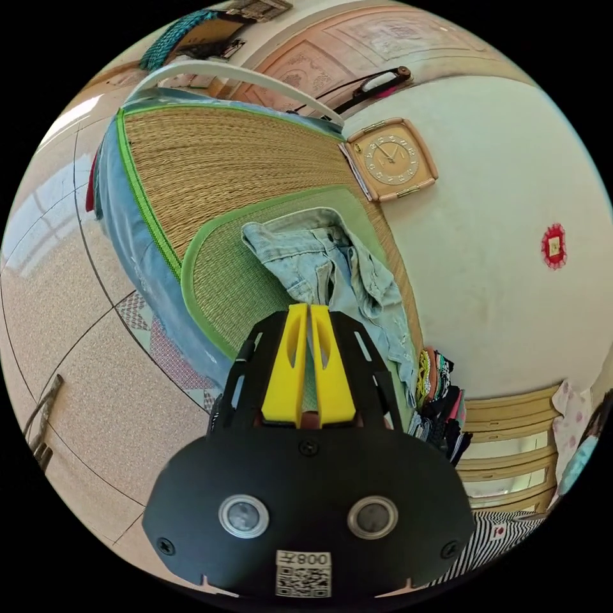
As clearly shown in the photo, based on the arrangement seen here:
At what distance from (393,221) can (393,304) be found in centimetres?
47.1

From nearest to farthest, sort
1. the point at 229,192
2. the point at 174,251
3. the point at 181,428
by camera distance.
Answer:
the point at 174,251
the point at 229,192
the point at 181,428

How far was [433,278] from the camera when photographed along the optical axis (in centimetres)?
83.1

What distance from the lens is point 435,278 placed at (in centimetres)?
82.2

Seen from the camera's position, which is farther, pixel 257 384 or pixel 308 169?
pixel 308 169

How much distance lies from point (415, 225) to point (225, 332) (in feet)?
3.061

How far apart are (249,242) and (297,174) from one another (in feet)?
0.855

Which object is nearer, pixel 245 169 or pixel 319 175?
pixel 245 169

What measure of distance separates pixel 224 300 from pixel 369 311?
1.108 ft

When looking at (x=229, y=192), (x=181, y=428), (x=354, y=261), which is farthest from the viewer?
(x=181, y=428)

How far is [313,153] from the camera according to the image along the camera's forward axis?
40.2 centimetres

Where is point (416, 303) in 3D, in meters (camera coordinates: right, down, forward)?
(0.643, -0.048, 0.971)

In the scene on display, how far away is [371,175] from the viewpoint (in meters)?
0.624

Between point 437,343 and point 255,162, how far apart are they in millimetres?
1334

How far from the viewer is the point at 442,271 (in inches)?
30.76

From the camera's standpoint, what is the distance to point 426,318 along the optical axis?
98.7 centimetres

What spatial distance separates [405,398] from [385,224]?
31.78 inches

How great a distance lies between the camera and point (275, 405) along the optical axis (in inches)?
2.53

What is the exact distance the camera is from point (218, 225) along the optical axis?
19.1 cm

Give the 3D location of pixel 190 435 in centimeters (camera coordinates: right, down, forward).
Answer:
(-46.7, 48.5, 51.3)

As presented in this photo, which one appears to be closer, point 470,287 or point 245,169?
point 245,169

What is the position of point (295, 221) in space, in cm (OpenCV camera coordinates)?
(-2.3, -15.3, 28.2)

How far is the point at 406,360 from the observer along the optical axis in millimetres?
671
